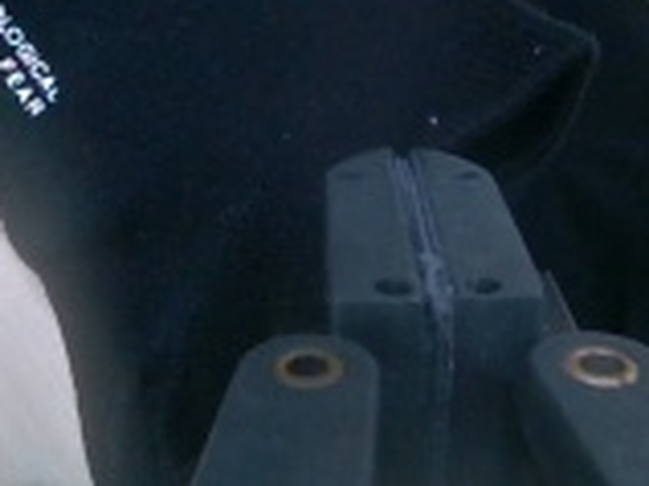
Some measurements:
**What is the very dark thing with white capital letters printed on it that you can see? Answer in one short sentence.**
It is a piece of dark fabric.

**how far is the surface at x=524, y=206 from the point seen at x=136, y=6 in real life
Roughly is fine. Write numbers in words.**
Three inches

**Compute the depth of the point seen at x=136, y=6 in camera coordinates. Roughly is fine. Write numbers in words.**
Seven inches

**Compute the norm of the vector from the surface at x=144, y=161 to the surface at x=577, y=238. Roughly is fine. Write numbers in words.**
Three inches

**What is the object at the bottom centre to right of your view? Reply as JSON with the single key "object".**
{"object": "robot gripper"}

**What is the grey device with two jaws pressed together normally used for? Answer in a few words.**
grasping and holding objects

